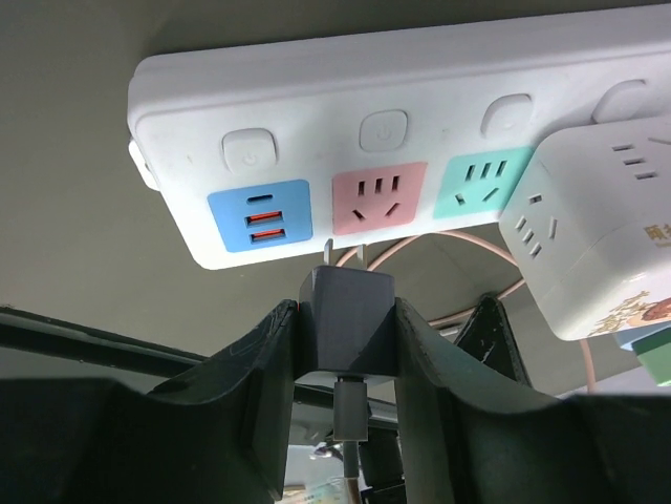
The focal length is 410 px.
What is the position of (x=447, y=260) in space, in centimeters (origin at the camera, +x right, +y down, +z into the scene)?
(6.8, 0.5, 26.1)

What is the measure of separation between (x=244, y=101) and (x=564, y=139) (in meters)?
0.106

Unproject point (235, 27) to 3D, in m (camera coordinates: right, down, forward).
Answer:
(-0.032, -0.068, 0.122)

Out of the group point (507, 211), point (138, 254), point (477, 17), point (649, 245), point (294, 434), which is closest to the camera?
point (649, 245)

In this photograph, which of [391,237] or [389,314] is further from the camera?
[391,237]

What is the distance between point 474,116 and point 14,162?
159mm

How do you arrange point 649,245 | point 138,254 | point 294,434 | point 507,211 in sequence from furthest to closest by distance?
point 294,434, point 138,254, point 507,211, point 649,245

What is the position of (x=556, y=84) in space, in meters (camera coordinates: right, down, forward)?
(0.068, -0.053, 0.129)

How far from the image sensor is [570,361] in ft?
1.791

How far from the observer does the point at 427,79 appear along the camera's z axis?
11.8 centimetres

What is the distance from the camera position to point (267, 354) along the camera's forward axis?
0.302 feet

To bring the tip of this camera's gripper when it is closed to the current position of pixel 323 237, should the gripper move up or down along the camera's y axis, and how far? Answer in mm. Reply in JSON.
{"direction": "up", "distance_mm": 25}

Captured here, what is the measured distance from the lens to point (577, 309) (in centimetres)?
13.5

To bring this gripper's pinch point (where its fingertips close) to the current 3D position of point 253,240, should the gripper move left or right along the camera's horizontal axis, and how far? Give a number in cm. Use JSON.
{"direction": "left", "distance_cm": 3.5}

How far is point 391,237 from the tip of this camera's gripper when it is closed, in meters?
0.042

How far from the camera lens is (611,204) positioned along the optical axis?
121mm

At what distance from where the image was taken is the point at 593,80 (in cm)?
13.0

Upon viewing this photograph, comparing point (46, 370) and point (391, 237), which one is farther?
point (46, 370)

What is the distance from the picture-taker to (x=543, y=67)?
0.123 metres

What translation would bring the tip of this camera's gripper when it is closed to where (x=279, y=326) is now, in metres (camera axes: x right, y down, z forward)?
(-0.018, 0.001, -0.038)

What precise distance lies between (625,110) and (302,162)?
0.374ft

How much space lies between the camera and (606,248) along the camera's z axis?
0.390ft

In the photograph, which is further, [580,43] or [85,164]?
[85,164]

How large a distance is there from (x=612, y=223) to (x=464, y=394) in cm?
8.8

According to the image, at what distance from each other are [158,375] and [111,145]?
21.4 cm

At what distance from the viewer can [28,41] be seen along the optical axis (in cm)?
11.4

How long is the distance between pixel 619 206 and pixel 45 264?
231mm
